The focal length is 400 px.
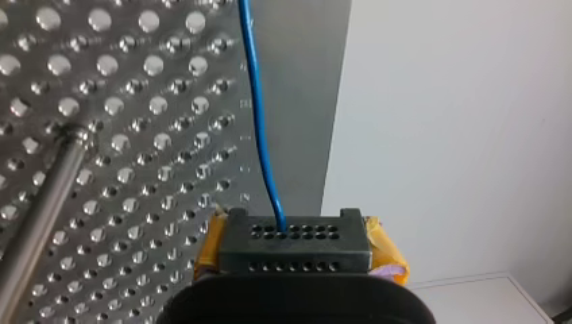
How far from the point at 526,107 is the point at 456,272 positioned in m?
0.61

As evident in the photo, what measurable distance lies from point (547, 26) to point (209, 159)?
1.09m

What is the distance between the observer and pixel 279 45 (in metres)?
0.19

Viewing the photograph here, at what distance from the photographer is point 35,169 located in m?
0.20

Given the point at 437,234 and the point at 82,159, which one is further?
the point at 437,234

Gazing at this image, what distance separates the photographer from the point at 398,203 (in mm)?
1220

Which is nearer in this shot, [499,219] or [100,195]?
[100,195]

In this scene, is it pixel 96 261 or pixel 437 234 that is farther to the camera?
pixel 437 234

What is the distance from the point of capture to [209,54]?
19.0 centimetres

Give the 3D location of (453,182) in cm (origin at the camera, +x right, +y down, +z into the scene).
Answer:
(49.7, 2.8, 122.0)

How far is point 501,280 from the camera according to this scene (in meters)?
1.45

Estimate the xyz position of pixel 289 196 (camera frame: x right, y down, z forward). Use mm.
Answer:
(1, 14, 245)

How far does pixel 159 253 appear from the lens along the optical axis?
248mm

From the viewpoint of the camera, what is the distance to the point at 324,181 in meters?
0.24

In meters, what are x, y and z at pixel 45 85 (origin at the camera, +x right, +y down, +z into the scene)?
(-0.109, -0.039, 0.183)

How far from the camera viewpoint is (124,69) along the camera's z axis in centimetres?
18.6

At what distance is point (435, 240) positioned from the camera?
4.372 feet

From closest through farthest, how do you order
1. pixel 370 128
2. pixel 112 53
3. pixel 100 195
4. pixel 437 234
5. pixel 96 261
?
pixel 112 53, pixel 100 195, pixel 96 261, pixel 370 128, pixel 437 234

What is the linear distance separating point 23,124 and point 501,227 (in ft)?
4.77

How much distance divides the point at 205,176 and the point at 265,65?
0.07 m

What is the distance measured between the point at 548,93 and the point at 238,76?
3.927 ft

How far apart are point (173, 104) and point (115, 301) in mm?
143

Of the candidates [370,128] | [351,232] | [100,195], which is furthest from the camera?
[370,128]
